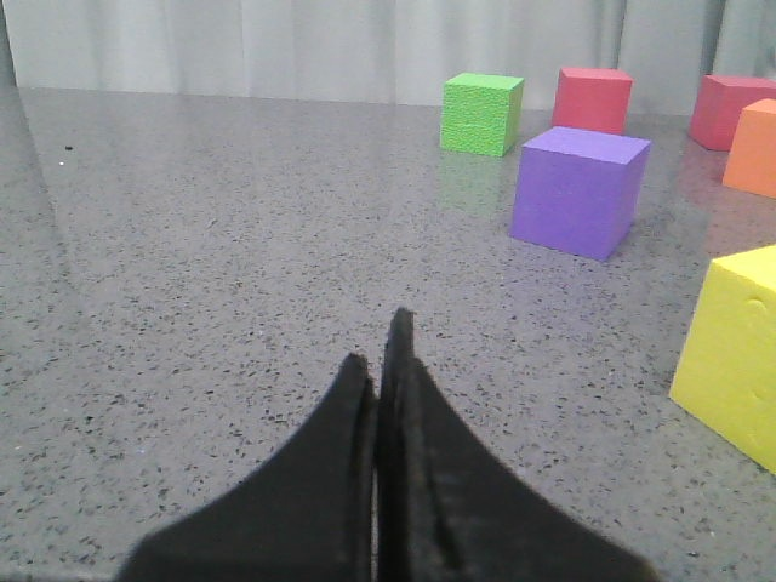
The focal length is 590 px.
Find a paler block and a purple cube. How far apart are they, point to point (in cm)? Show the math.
Paler block: pixel (480, 103), depth ≈ 52.3 cm
Purple cube: pixel (580, 176), depth ≈ 33.7 cm
Offset across the image ≈ 9.5 cm
Depth offset = 52.3 - 33.7 = 18.6 cm
Distance = √(offset across the image² + depth offset²) = √(9.5² + 18.6²) = 20.9 cm
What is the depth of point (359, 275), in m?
0.324
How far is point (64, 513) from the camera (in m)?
0.181
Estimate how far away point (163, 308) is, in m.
0.288
